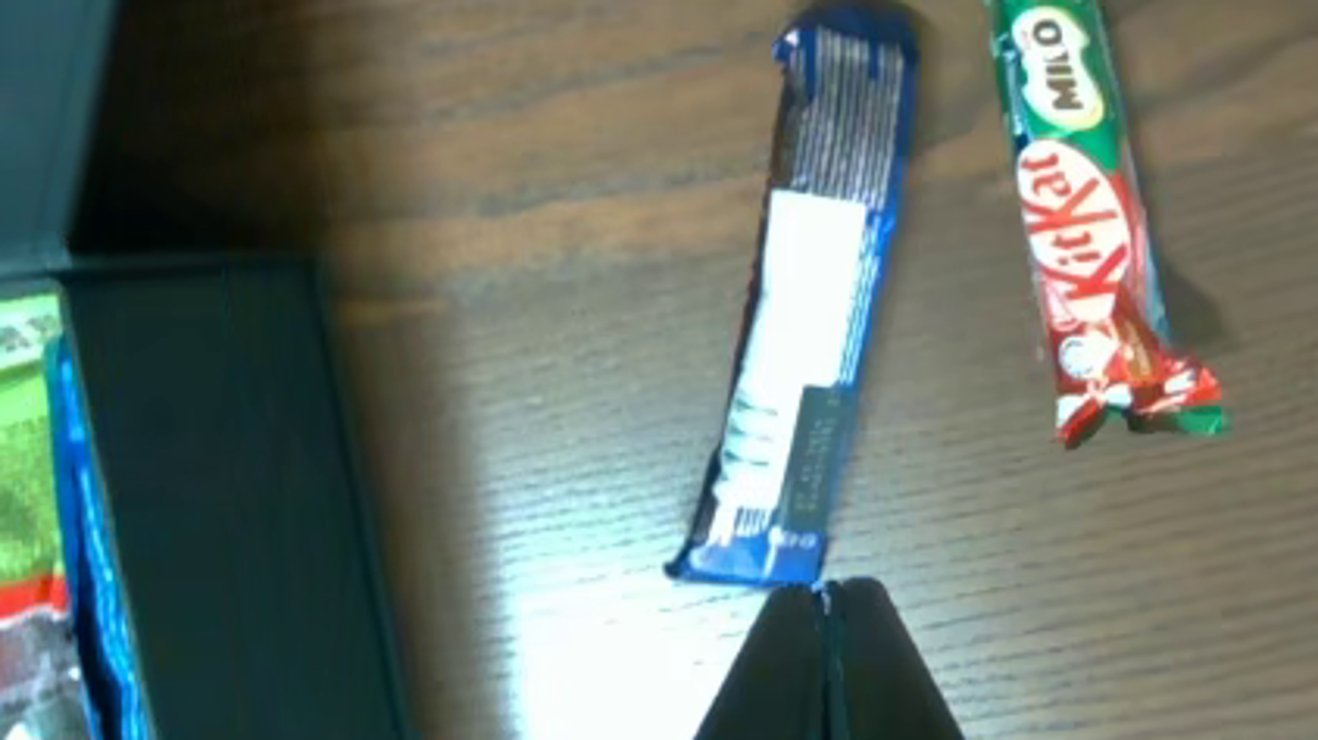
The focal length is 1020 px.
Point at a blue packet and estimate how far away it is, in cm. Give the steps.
Pixel: (844, 48)
Edges: (753, 283), (872, 307)
Span in pixels = sqrt((872 - 753)^2 + (307 - 283)^2) = 121 px
Actual span: about 2.7 cm
Distance from the camera = focal length * actual span / span in pixels = 1020 * 2.7 / 121 = 22.8 cm
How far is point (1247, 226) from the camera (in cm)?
24.2
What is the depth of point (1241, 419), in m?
0.246
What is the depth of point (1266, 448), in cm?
24.6
